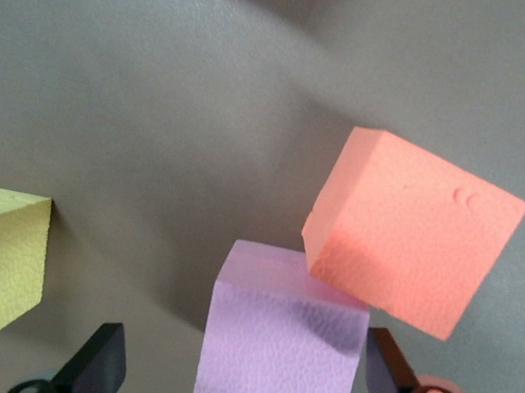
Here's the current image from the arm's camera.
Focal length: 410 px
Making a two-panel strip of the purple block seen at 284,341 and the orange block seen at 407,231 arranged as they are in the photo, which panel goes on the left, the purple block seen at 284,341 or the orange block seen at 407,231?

the purple block

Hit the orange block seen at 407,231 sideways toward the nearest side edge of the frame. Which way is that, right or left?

right

